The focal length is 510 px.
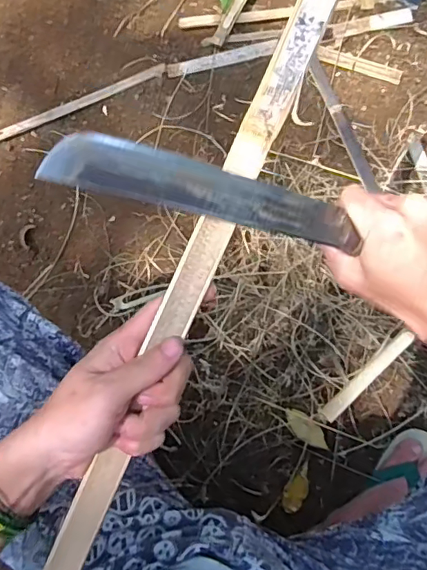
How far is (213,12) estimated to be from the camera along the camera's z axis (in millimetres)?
1026

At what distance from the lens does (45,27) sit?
1.08 m

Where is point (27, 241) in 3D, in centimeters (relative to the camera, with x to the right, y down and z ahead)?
(-35.2, -8.4, 95.1)

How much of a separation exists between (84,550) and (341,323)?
0.57 m

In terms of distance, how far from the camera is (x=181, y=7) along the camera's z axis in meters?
1.05

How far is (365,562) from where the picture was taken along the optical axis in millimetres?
515

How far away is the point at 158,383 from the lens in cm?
36.1

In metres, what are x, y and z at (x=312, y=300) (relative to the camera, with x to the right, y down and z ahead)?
(0.163, 0.023, 0.846)

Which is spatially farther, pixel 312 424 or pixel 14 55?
pixel 14 55

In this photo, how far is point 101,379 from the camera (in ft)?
1.15

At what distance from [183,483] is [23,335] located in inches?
15.90

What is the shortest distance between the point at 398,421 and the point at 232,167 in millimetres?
617

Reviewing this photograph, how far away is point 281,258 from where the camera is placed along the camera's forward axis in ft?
2.86

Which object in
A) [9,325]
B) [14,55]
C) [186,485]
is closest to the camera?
[9,325]

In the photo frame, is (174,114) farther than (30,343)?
Yes

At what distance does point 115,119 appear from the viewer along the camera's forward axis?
3.327 ft

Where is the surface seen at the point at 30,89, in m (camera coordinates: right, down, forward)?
(-0.395, -0.421, 1.053)

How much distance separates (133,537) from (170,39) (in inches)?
36.05

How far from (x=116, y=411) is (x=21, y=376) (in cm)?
19.6

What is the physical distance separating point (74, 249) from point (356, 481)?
61.4 cm

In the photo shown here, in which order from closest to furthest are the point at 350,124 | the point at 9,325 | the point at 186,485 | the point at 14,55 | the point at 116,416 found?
the point at 116,416, the point at 9,325, the point at 186,485, the point at 350,124, the point at 14,55

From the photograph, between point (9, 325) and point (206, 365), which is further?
point (206, 365)

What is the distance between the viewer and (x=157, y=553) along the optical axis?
0.51 m
